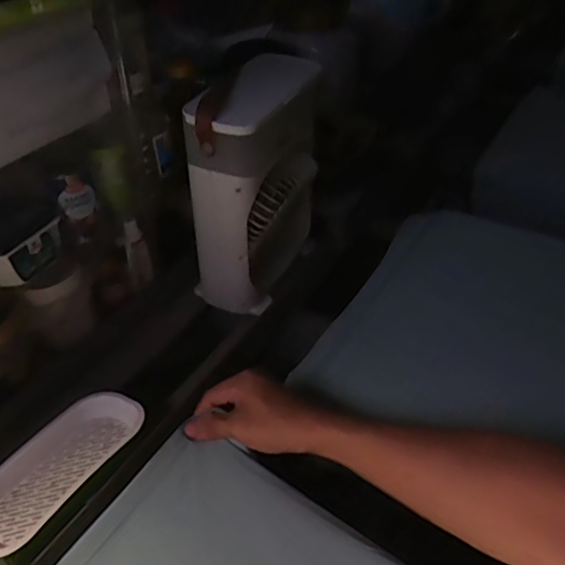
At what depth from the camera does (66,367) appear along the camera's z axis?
657 mm

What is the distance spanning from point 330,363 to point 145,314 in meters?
0.239

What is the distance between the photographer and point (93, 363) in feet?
2.236

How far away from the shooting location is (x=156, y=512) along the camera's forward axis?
500 mm

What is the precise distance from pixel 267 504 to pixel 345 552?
0.077 metres

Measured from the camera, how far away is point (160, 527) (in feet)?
1.616

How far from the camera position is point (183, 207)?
72.7 cm

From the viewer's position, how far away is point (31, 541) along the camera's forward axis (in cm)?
49.7

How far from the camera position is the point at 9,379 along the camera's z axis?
1.999 ft

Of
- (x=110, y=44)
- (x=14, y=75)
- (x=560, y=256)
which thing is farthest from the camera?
(x=560, y=256)

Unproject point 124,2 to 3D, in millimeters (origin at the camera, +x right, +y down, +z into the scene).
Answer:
(-152, -269, 567)

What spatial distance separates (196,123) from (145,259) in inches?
7.74

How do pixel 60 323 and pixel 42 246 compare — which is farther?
pixel 60 323

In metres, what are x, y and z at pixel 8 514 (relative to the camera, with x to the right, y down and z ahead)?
(-0.242, 0.205, 0.521)

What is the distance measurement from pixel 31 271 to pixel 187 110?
22.2 centimetres

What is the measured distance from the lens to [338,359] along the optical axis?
26.30 inches

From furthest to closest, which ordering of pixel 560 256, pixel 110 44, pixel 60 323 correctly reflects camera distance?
pixel 560 256 → pixel 60 323 → pixel 110 44

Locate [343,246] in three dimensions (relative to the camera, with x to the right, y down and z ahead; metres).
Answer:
(0.088, -0.052, 0.849)

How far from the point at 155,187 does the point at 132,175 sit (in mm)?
39

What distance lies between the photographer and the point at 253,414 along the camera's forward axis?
20.84 inches

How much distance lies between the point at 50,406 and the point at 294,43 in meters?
0.717

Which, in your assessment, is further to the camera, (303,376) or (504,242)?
(504,242)
